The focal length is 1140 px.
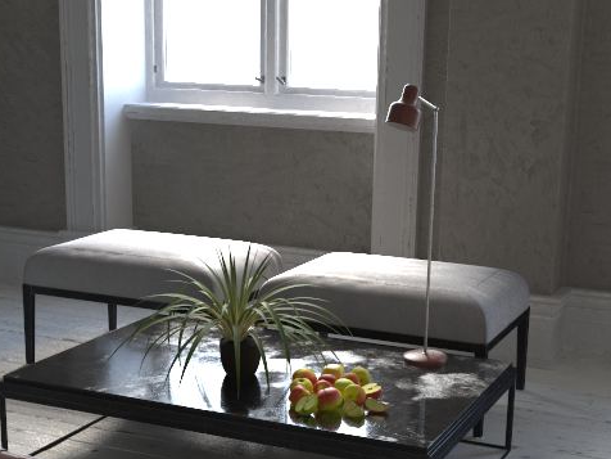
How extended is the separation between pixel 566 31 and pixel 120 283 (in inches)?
73.8

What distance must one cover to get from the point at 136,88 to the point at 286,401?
2.86 meters

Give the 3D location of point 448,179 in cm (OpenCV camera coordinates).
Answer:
(56, -19, 450)

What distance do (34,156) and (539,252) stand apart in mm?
2545

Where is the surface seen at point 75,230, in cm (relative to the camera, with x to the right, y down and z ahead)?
(-111, 1, 549)

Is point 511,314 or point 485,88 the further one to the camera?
point 485,88

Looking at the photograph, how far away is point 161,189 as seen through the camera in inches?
219

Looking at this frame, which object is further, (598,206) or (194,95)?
(194,95)

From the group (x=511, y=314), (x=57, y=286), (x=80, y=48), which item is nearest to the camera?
(x=511, y=314)

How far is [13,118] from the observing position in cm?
558

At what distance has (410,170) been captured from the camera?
4747mm

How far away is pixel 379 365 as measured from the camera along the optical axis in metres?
3.43

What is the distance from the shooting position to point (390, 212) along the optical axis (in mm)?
4810

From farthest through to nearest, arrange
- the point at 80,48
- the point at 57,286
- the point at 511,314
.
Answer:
the point at 80,48
the point at 57,286
the point at 511,314

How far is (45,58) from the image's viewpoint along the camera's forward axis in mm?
5450

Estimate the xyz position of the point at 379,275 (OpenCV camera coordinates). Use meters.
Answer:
(0.25, 0.16, 3.85)

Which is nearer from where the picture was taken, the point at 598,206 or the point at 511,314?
the point at 511,314

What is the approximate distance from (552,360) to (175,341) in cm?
161

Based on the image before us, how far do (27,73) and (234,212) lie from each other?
1.19 metres

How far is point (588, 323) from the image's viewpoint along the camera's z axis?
454 cm

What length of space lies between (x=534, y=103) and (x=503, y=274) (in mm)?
726

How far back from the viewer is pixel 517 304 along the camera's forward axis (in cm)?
393

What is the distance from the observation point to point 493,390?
3.26 m
